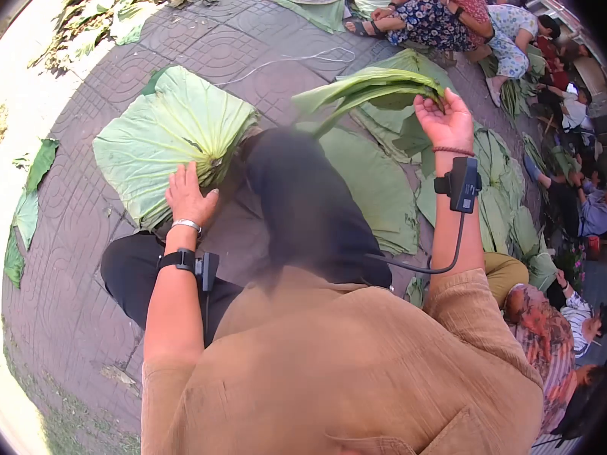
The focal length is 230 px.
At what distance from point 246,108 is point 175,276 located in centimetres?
41.1

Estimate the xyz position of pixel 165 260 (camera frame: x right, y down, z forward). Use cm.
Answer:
(-21.8, 5.3, 32.2)

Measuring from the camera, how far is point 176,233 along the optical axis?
1.137ft

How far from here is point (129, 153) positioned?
0.419 metres

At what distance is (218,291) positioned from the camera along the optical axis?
1.272 feet

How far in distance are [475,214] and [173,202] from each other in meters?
0.516

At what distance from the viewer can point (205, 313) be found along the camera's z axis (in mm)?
340

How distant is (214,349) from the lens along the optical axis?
0.250 metres

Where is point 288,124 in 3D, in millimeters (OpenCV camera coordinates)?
(-51, -370, 777)

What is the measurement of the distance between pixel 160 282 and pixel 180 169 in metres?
0.239

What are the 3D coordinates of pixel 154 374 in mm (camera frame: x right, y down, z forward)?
(-175, 175, 193)

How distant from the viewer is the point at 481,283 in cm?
24.2

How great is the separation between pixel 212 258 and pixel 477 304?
401mm

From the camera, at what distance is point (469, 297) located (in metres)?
0.228

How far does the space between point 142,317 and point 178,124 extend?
41.4 centimetres

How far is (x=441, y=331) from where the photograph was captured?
0.584 ft

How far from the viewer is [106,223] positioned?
0.637 m

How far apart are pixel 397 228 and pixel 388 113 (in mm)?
461
